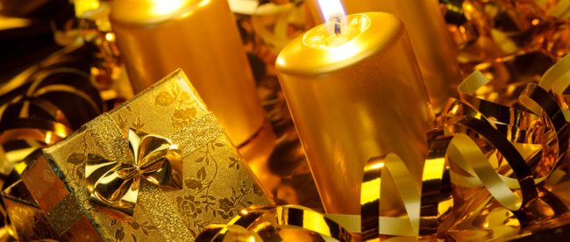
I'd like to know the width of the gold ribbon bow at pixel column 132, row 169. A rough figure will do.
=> That'd be about 4 cm.
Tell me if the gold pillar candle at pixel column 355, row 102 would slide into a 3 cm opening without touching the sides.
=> no
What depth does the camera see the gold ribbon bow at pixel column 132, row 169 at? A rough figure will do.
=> 57 cm.
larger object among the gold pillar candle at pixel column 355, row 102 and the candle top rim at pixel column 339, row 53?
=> The gold pillar candle, I'd say.
